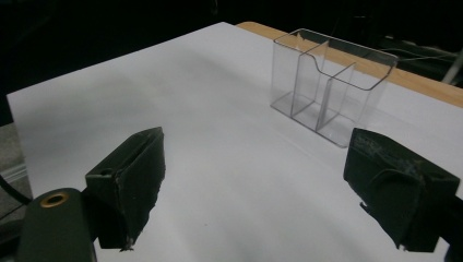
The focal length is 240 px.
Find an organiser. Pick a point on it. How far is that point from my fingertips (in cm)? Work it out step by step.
Where the fingertips would meet: at (249, 144), depth ≈ 11.2 cm
Organiser: at (346, 72), depth ≈ 29.1 cm
Forward = object depth - fingertip depth = 29.1 - 11.2 = 17.9 cm
Right of the fingertips ≈ 13.4 cm
Down from the fingertips ≈ -7.8 cm
Straight-line distance = √(forward² + right² + down²) = √(17.9² + 13.4² + (-7.8)²) = 23.7 cm
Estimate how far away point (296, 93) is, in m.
0.306
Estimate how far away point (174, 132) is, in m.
0.331
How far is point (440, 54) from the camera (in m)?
1.705
